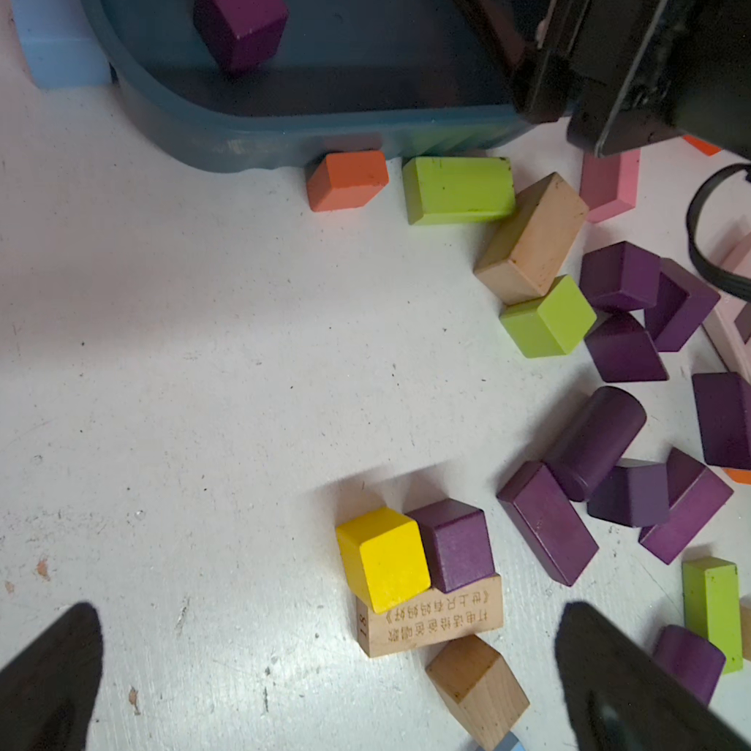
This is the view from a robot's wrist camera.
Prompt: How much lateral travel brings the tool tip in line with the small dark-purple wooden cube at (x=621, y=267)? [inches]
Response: It comes to 6.4 inches right.

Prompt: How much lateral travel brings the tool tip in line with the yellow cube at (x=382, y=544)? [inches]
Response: It comes to 0.9 inches right.

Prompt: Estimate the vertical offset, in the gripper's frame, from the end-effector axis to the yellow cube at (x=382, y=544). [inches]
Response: Move 2.9 inches down.

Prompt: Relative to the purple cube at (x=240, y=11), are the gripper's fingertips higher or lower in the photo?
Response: The gripper's fingertips are lower in the photo.

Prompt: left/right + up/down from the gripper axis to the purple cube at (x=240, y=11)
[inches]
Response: Go 1.4 inches left and 4.6 inches up.

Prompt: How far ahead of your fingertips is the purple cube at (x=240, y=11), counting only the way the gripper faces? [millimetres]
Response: Roughly 180 millimetres ahead of the tips.

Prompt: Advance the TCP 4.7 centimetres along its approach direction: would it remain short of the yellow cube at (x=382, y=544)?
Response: Yes

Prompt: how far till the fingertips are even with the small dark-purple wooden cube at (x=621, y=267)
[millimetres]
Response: 202 millimetres ahead.

